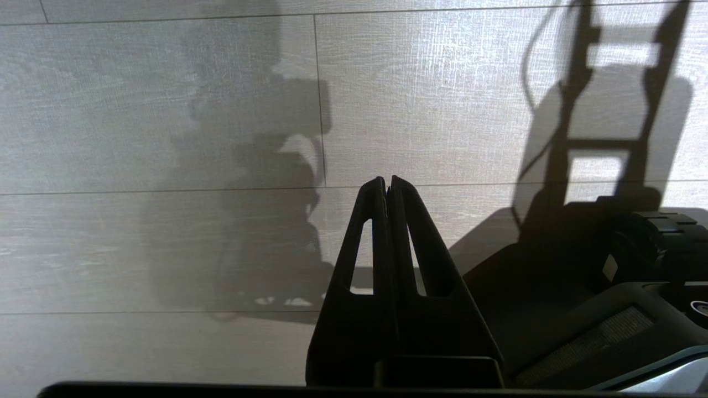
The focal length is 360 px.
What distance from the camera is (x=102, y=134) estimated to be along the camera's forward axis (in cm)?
43.3

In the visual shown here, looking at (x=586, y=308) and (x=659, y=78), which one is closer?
(x=586, y=308)

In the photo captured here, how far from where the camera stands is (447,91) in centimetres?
40.2

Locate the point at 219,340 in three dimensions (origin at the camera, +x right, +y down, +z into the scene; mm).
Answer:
(-214, 218, 563)

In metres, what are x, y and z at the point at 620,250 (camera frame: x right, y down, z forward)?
(0.298, 0.055, 0.402)

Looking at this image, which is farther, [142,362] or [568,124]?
[142,362]

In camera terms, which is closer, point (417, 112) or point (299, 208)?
point (417, 112)

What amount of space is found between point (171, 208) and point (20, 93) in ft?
0.682

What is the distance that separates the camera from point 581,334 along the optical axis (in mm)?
299

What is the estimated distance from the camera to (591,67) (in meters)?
0.388

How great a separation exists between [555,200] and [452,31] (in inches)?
9.61

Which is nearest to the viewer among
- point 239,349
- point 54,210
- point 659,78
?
point 659,78

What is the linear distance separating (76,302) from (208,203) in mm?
291

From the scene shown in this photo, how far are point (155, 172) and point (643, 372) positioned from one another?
0.518 m

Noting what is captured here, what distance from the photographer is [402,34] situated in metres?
0.380

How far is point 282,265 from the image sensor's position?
1.639 feet

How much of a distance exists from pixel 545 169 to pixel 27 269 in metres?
0.725

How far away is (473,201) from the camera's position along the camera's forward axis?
0.455 metres

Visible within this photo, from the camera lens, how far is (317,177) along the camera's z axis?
0.446m

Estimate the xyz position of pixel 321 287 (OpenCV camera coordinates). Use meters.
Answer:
(-0.048, 0.121, 0.510)

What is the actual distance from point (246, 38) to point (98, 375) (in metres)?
0.608

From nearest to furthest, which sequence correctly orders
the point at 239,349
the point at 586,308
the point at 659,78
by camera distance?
1. the point at 586,308
2. the point at 659,78
3. the point at 239,349

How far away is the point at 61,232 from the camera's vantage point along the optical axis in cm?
49.2
